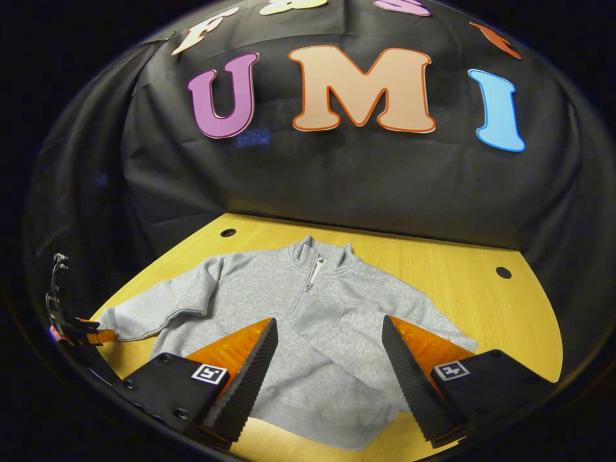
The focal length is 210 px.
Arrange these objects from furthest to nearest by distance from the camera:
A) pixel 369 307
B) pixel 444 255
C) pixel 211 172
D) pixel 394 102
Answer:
pixel 211 172
pixel 444 255
pixel 394 102
pixel 369 307

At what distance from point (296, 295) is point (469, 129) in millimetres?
624

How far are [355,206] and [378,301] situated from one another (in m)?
0.31

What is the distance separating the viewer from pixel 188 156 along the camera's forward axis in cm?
63.1

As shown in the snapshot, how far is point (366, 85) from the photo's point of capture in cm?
37.8

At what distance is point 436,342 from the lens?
85 millimetres

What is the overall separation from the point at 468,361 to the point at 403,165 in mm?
512

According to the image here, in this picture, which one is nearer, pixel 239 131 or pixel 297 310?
pixel 297 310

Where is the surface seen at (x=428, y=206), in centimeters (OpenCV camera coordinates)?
(32.1, -7.9, 48.1)

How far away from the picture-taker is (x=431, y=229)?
0.51m

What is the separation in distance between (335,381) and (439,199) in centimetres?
52.5

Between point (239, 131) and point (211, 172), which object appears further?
point (211, 172)

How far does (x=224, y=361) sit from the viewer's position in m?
0.08

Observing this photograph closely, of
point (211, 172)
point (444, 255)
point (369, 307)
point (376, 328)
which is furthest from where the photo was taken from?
point (211, 172)

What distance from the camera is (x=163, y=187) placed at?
0.66 metres

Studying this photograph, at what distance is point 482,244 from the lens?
462 mm

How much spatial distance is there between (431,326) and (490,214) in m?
0.42

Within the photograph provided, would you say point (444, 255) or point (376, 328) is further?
point (444, 255)

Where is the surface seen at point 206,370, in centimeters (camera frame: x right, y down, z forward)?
(-4.8, 6.9, 6.3)

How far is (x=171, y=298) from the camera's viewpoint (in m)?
0.35

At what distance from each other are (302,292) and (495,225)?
58.5cm

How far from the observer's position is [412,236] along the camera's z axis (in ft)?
1.79

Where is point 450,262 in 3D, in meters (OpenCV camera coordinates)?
(0.360, 0.091, 0.425)
